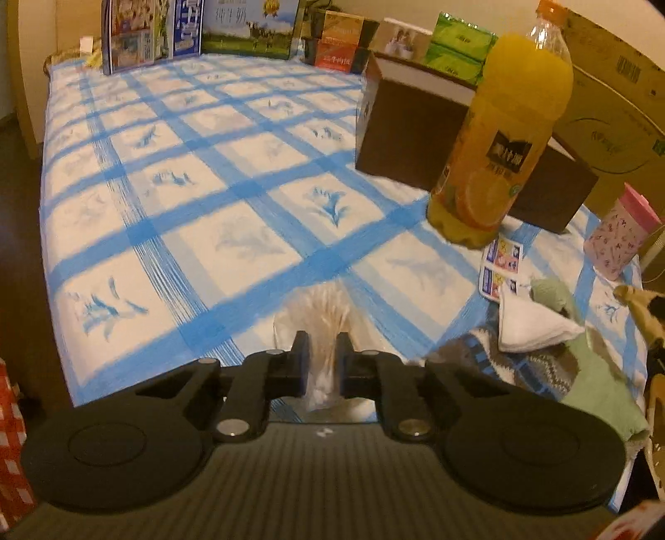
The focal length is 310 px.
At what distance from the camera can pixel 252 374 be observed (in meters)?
0.087

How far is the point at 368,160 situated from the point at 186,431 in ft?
1.102

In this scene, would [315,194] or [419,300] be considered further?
[315,194]

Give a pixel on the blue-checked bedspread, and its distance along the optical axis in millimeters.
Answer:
(233,200), 278 millimeters

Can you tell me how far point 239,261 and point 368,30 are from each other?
0.751 m

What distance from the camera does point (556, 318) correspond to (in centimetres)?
18.1

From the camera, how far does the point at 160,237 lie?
23.1cm

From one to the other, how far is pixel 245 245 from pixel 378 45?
675 millimetres

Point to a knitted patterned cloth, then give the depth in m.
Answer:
(528, 366), 0.182 m

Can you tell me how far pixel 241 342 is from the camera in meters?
0.188

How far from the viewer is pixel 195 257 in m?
0.226

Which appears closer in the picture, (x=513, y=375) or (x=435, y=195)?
(x=513, y=375)

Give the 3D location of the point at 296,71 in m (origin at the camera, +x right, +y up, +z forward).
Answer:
(-0.067, 0.463, 0.646)

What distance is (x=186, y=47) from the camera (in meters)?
0.634

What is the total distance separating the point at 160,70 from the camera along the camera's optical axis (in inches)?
22.02

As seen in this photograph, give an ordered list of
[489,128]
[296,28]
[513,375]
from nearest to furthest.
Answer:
[513,375], [489,128], [296,28]

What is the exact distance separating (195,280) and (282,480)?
0.190 m

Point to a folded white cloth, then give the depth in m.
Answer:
[532,328], 0.182 m

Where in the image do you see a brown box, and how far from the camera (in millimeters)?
(416, 129), 303 millimeters

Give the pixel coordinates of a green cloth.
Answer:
[594, 386]

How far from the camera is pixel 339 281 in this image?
23.9 cm

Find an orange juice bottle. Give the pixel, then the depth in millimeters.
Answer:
[503, 137], 221 millimeters

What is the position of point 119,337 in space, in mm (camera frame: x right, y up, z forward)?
(-134, -49, 168)
